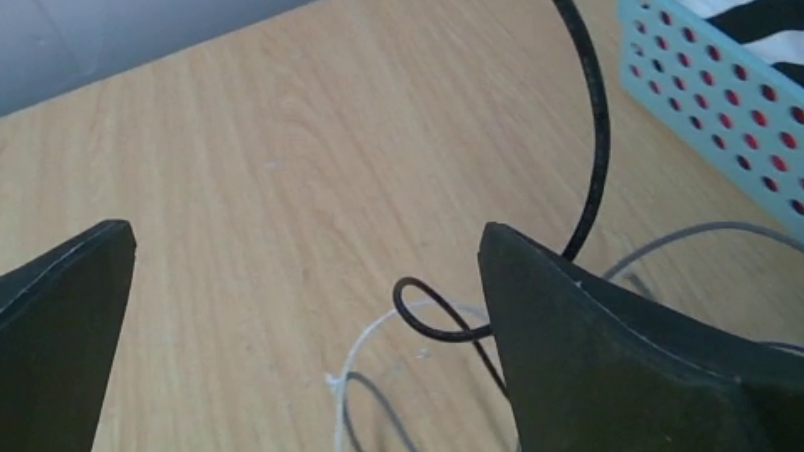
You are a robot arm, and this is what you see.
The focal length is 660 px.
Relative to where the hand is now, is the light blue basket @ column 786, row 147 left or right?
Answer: right
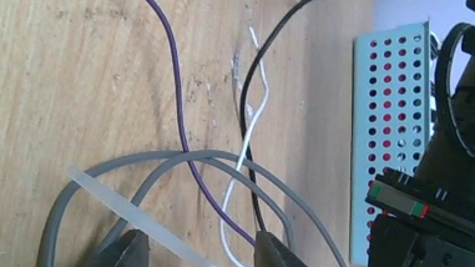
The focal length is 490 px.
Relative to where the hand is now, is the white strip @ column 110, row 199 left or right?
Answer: left
